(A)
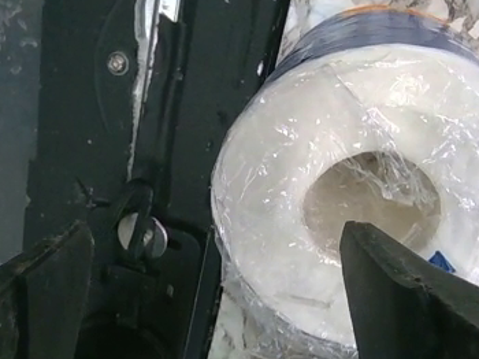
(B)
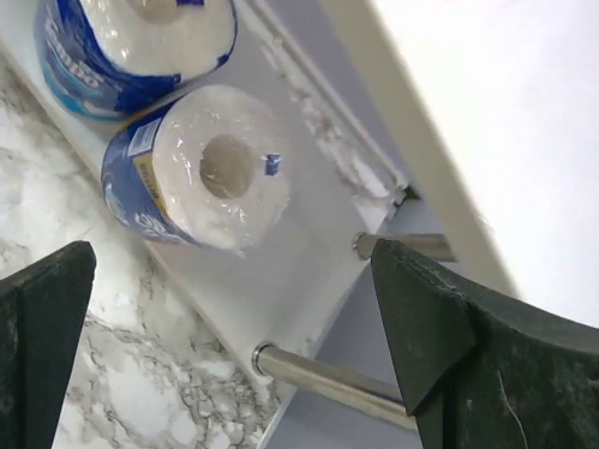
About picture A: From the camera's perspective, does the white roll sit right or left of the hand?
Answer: right
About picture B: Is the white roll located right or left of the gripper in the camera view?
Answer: left
